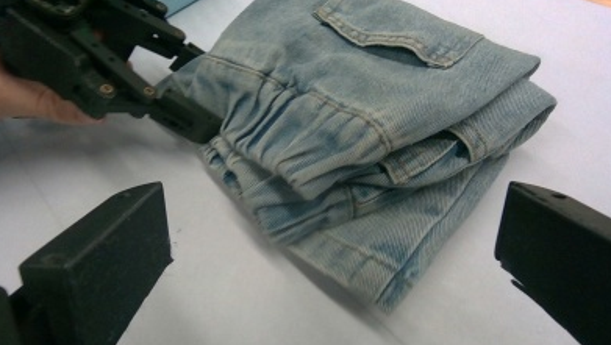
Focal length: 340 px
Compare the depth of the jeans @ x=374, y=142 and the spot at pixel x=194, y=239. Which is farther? The spot at pixel x=194, y=239.
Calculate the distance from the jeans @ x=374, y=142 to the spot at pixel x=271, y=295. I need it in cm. Approx. 9.6 cm.
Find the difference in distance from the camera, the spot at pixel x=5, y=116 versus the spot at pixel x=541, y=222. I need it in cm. Approx. 10.3 cm.
